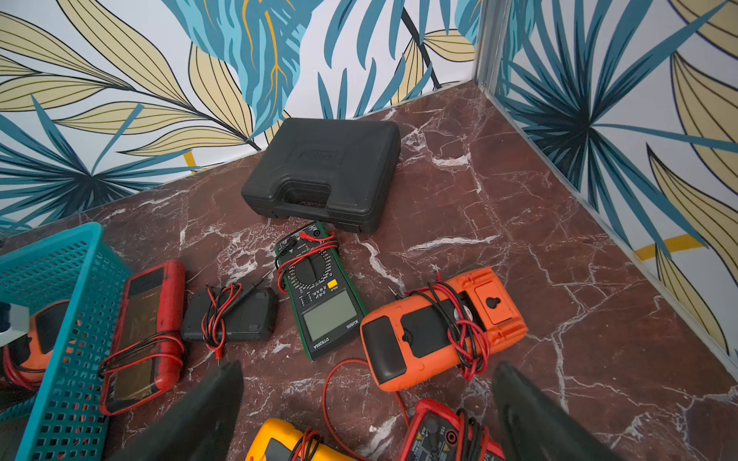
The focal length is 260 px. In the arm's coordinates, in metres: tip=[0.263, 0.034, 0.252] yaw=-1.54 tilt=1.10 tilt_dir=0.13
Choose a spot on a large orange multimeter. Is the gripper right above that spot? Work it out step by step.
Large orange multimeter: at (408, 348)
Where the gripper would land: (407, 412)
Offset right in the image ≈ 0.010 m
Offset up in the image ≈ 0.050 m
Image right, in the arm's axes = (cos(yaw), sin(yaw)) = (cos(-1.54), sin(-1.54)) = (0.031, -1.000)
Image up, in the arm's axes = (-sin(yaw), cos(yaw)) = (1.000, 0.031)
Move = offset right · image right + offset up · image up = 0.010 · (0.031, -1.000) + 0.050 · (1.000, 0.031) = (0.050, -0.008) m
Goal = tip + move = (0.263, 0.034) + (0.050, -0.008) = (0.313, 0.026) m
Length of the move = √(0.050² + (-0.008)²) = 0.051 m
Lined up (within 0.02 m)? 0.051 ≥ 0.02, so no
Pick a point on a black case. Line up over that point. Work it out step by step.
Black case: at (321, 175)
Where the gripper would land: (407, 412)
Offset right in the image ≈ -0.101 m
Offset up in the image ≈ 0.285 m
Image right, in the arm's axes = (cos(yaw), sin(yaw)) = (cos(-1.54), sin(-1.54)) = (0.031, -1.000)
Image up, in the arm's axes = (-sin(yaw), cos(yaw)) = (1.000, 0.031)
Move = offset right · image right + offset up · image up = -0.101 · (0.031, -1.000) + 0.285 · (1.000, 0.031) = (0.282, 0.110) m
Goal = tip + move = (0.263, 0.034) + (0.282, 0.110) = (0.545, 0.144) m
Length of the move = √(0.282² + 0.110²) = 0.303 m
Lined up before moving (within 0.02 m)? 0.303 ≥ 0.02, so no
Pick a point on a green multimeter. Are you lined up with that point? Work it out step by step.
Green multimeter: at (329, 306)
Where the gripper would land: (407, 412)
Offset right in the image ≈ -0.089 m
Offset up in the image ≈ 0.106 m
Image right, in the arm's axes = (cos(yaw), sin(yaw)) = (cos(-1.54), sin(-1.54)) = (0.031, -1.000)
Image up, in the arm's axes = (-sin(yaw), cos(yaw)) = (1.000, 0.031)
Move = offset right · image right + offset up · image up = -0.089 · (0.031, -1.000) + 0.106 · (1.000, 0.031) = (0.103, 0.092) m
Goal = tip + move = (0.263, 0.034) + (0.103, 0.092) = (0.366, 0.126) m
Length of the move = √(0.103² + 0.092²) = 0.138 m
Lined up (within 0.02 m)? 0.138 ≥ 0.02, so no
